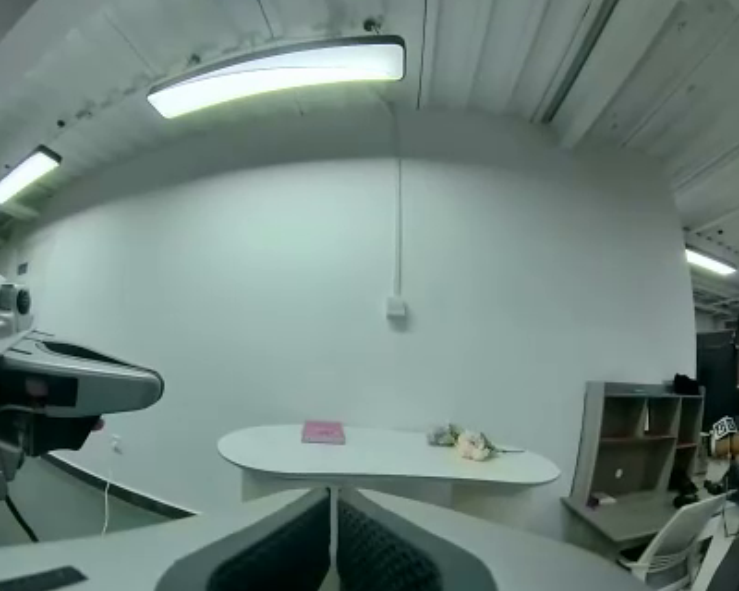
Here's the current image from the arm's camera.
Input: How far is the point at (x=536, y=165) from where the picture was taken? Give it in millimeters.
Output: 1459 mm.
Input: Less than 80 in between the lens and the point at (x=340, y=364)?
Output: Yep.
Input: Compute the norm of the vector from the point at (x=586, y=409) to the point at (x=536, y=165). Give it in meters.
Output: 1.306 m.
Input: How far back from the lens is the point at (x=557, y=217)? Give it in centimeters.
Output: 137.7 cm.
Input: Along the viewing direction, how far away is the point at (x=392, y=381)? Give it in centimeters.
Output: 121.7 cm.
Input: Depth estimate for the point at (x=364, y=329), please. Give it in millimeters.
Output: 1281 mm.
